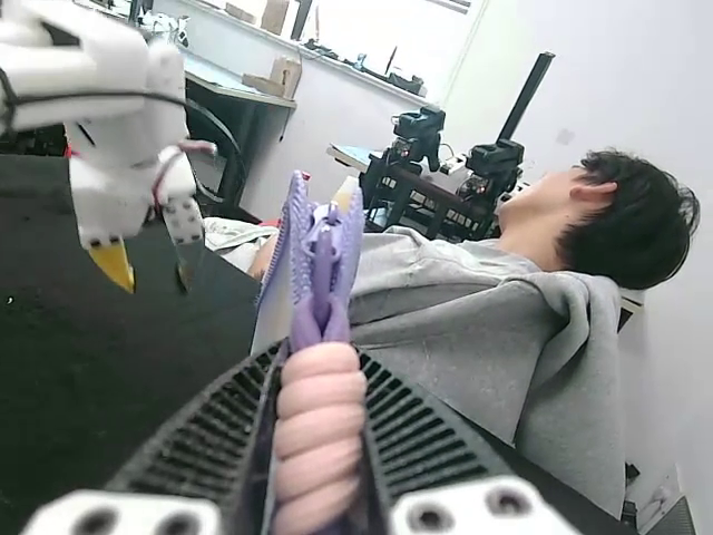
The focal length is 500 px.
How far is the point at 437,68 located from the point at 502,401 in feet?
5.42

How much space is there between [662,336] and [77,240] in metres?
1.62

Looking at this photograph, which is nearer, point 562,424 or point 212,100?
point 562,424

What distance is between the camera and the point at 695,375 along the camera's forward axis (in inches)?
56.83

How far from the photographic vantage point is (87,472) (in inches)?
12.22

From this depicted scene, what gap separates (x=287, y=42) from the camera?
219.9 centimetres

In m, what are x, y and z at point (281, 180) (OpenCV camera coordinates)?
(-0.323, -0.374, 2.344)

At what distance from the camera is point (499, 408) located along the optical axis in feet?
1.83

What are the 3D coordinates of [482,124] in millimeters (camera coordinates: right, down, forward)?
(493, -507, 1880)

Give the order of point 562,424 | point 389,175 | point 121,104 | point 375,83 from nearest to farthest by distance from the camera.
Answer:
point 121,104, point 562,424, point 389,175, point 375,83

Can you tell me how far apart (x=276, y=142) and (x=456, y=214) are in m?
1.33

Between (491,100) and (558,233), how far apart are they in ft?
4.35

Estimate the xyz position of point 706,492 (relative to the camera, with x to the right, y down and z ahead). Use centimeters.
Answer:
(81.4, 53.0, 114.0)

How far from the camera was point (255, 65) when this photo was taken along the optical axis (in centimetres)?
232.6

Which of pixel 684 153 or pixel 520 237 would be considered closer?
pixel 520 237

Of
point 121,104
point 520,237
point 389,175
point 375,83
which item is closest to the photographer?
point 121,104

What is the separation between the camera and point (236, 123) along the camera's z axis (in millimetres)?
2303

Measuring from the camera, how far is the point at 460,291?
0.57 m

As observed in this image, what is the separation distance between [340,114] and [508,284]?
174.7cm

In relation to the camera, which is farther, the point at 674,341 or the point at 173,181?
the point at 674,341

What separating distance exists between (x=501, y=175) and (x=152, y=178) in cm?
98.3

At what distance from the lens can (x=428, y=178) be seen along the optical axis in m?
1.22

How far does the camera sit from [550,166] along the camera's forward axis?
1.78 m
